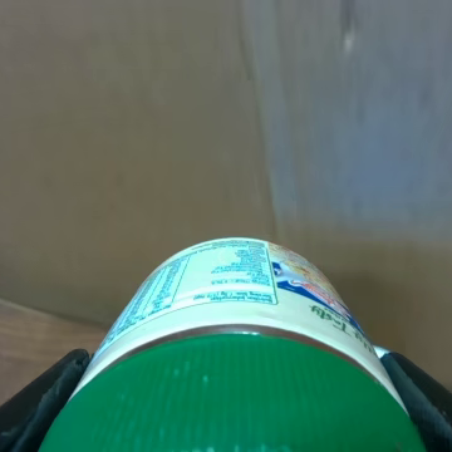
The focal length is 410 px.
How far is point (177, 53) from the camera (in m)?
0.193
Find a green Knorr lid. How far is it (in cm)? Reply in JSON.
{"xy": [215, 393], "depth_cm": 6.1}
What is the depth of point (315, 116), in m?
0.188
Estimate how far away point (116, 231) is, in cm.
28.6
